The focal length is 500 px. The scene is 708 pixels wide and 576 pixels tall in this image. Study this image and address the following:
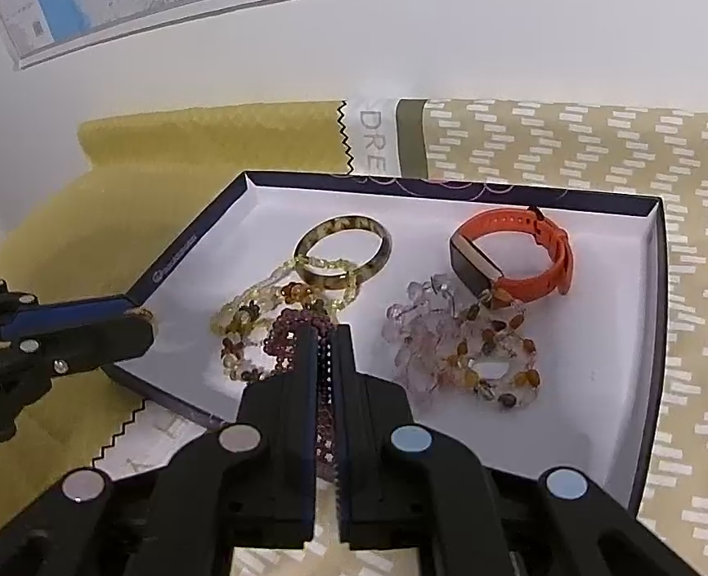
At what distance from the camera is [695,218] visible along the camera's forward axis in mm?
249

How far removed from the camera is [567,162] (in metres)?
0.324

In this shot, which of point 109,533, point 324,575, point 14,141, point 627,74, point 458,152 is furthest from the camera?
point 14,141

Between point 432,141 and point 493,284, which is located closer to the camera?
point 493,284

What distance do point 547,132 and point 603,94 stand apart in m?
0.050

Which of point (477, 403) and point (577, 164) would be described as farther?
point (577, 164)

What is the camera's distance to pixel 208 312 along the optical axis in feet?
1.030

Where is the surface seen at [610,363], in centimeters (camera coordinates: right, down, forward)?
(12.3, 4.0, 21.8)

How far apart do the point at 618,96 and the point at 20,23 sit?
0.750 meters

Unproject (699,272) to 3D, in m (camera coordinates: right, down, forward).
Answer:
(0.193, -0.001, 0.233)

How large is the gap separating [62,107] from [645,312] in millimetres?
760

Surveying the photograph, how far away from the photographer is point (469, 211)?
0.303 m

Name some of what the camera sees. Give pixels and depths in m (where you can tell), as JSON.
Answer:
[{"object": "amber bangle", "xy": [342, 245]}, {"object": "dark red beaded bracelet", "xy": [287, 340]}, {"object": "dark-rimmed white tray", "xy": [653, 340], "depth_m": 0.202}, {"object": "orange watch", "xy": [514, 251], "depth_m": 0.284}]

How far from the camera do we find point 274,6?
14.48 inches

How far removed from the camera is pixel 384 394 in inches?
3.86

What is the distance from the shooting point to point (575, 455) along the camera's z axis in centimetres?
19.4

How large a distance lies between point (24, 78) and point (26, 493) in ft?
2.251

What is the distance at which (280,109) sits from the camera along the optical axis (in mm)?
425
